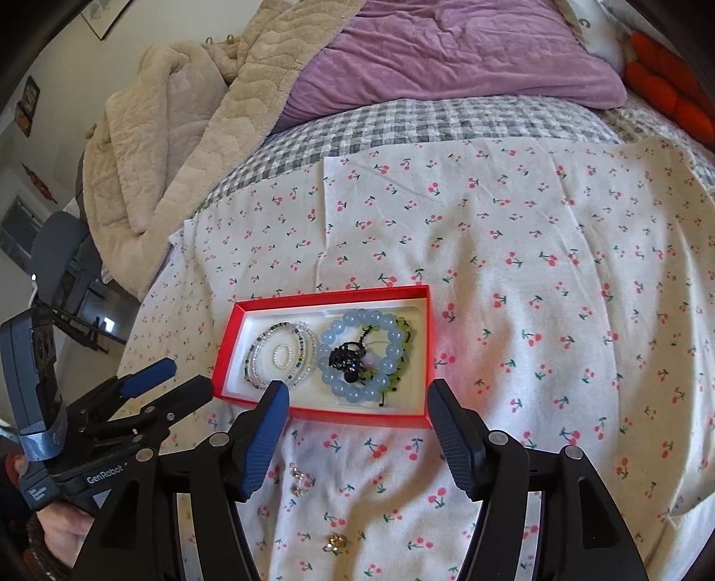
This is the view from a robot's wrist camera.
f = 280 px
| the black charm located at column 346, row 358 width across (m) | 0.03 |
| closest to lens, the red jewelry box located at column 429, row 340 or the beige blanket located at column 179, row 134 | red jewelry box |
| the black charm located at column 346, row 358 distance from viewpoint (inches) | 8 |
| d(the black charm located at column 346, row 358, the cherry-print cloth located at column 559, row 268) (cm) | 20 |
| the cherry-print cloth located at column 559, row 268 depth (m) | 0.19 |
